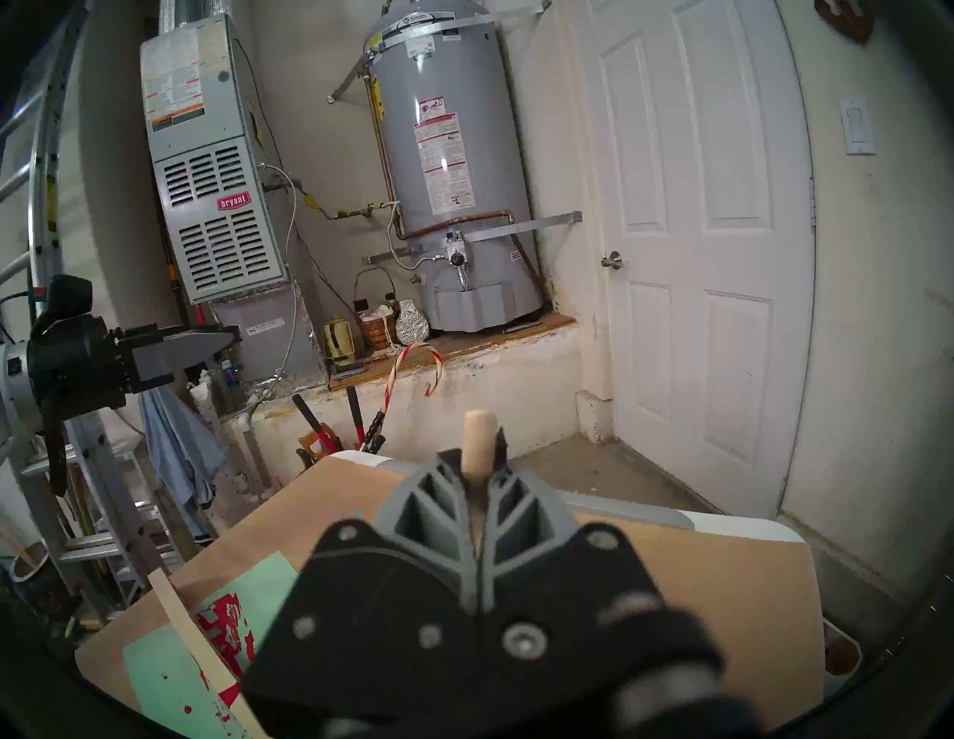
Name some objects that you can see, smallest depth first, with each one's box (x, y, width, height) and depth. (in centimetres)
- wooden strip: [148, 569, 120, 170]; 21.4 cm
- white door: [570, 0, 244, 517]; 85.0 cm
- blue cloth: [138, 386, 89, 126]; 101.2 cm
- gray water heater: [366, 0, 177, 332]; 137.1 cm
- wicker basket: [360, 314, 37, 37]; 169.6 cm

